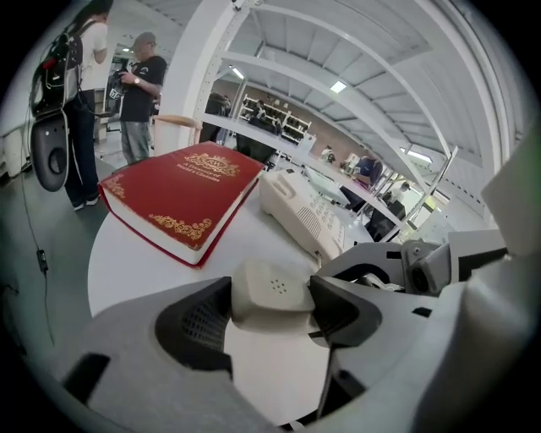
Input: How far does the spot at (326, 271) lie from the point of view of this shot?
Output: 12.6cm
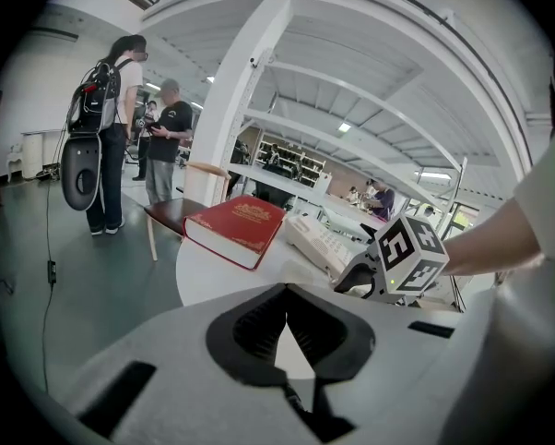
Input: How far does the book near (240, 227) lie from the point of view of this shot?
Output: 29.1cm
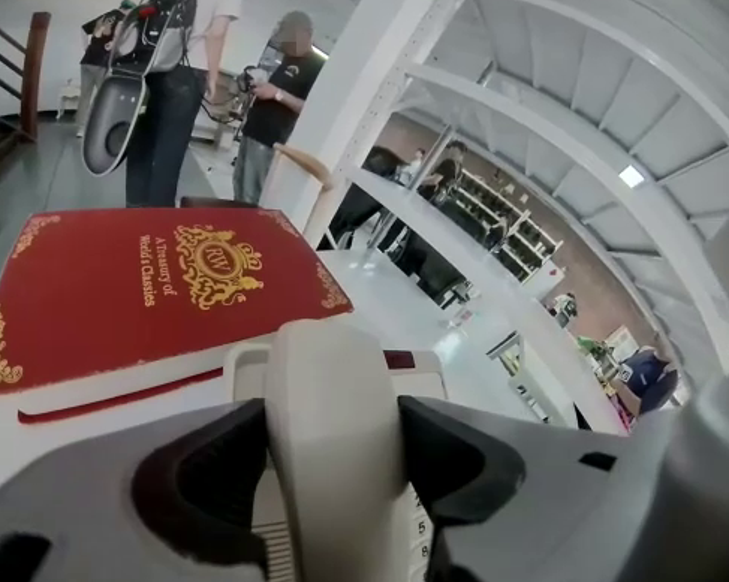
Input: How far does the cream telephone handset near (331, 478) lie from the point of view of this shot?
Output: 6.1cm
